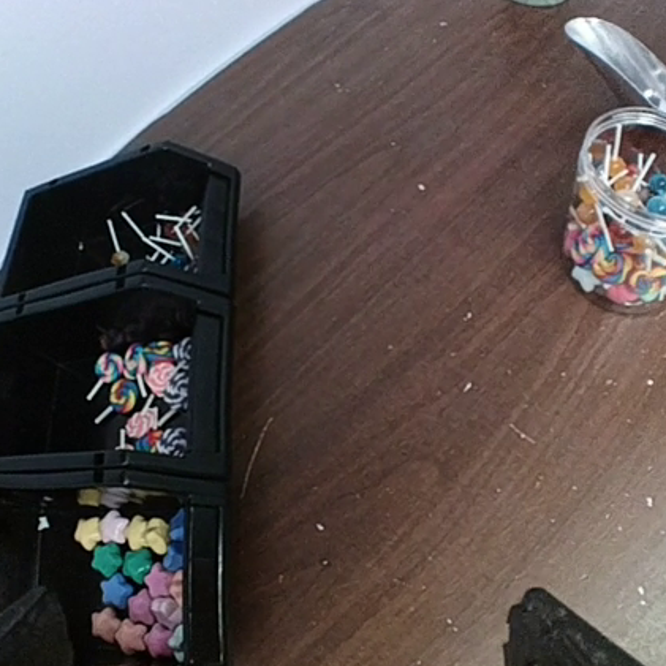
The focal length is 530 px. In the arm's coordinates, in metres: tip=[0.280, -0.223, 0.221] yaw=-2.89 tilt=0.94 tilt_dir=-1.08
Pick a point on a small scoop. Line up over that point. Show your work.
Small scoop: at (619, 54)
Going straight down, the gripper lands at: (404, 609)
Error right in the picture ≈ 0.221 m
Error up in the picture ≈ 0.351 m
Picture right, in the arm's axes = (cos(yaw), sin(yaw)) = (cos(-2.89), sin(-2.89)) = (-0.969, -0.249)
Picture up, in the arm's axes = (-sin(yaw), cos(yaw)) = (0.249, -0.969)
Move = error right × picture right + error up × picture up = 0.221 × (-0.969, -0.249) + 0.351 × (0.249, -0.969) = (-0.127, -0.395) m
Goal = tip + move = (0.280, -0.223) + (-0.127, -0.395) = (0.153, -0.618) m
Length of the move = √((-0.127)² + (-0.395)²) = 0.415 m
Already lined up (within 0.02 m)? 0.415 ≥ 0.02, so no
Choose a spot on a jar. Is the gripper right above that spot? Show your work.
Jar: at (650, 184)
Going straight down, the gripper lands at: (404, 609)
Error right in the picture ≈ 0.182 m
Error up in the picture ≈ 0.211 m
Picture right, in the arm's axes = (cos(yaw), sin(yaw)) = (cos(-2.89), sin(-2.89)) = (-0.969, -0.249)
Picture up, in the arm's axes = (-sin(yaw), cos(yaw)) = (0.249, -0.969)
Move = error right × picture right + error up × picture up = 0.182 × (-0.969, -0.249) + 0.211 × (0.249, -0.969) = (-0.124, -0.250) m
Goal = tip + move = (0.280, -0.223) + (-0.124, -0.250) = (0.156, -0.473) m
Length of the move = √((-0.124)² + (-0.250)²) = 0.279 m
Lined up (within 0.02 m)? 0.279 ≥ 0.02, so no
